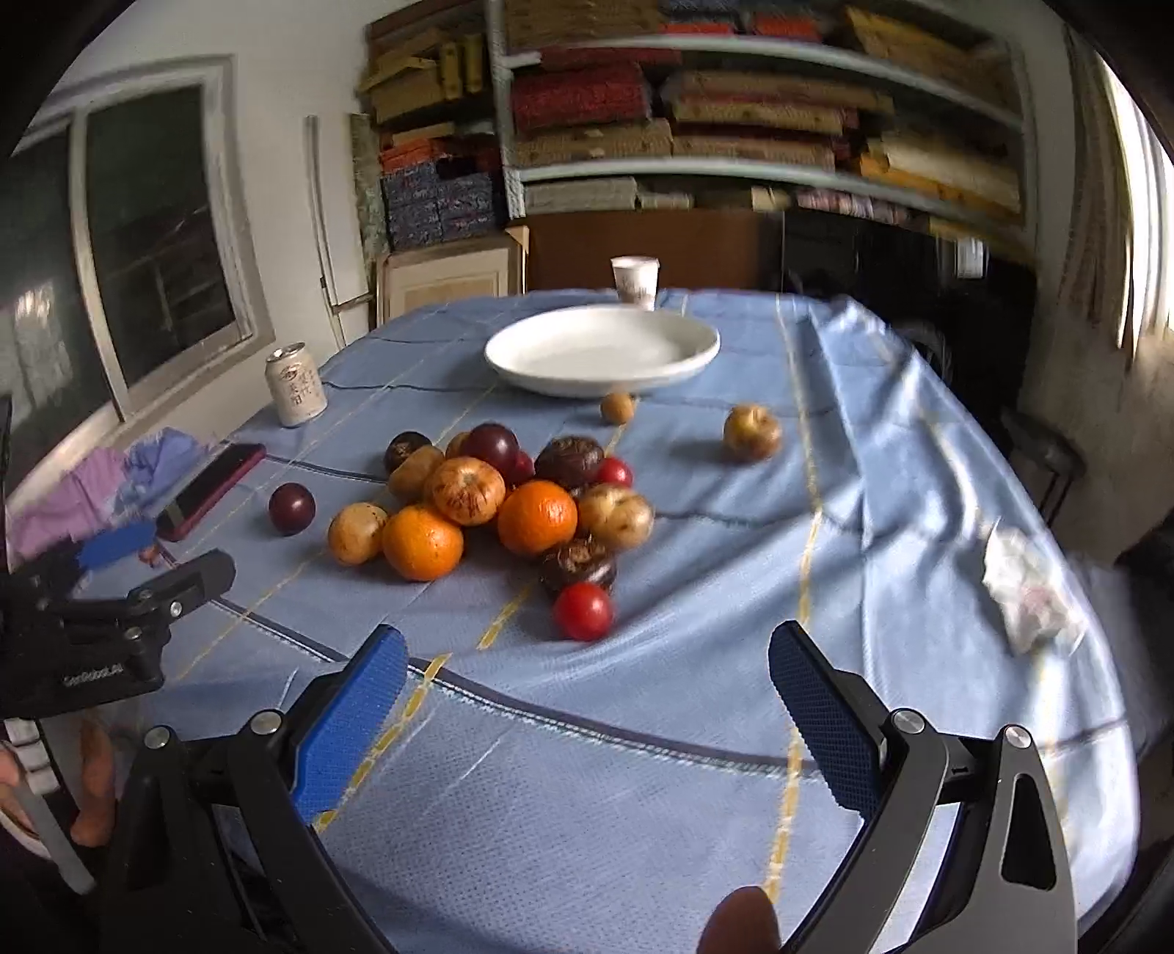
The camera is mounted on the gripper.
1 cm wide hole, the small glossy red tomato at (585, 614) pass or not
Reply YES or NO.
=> NO
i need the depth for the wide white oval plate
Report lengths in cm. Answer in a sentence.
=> The wide white oval plate appears at a camera distance of 52.5 cm.
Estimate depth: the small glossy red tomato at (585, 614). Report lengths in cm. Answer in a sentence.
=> Along the camera's viewing axis, the small glossy red tomato at (585, 614) is 20.0 cm out.
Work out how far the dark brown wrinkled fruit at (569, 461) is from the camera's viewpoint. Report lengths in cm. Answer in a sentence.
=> The dark brown wrinkled fruit at (569, 461) appears at a camera distance of 26.9 cm.
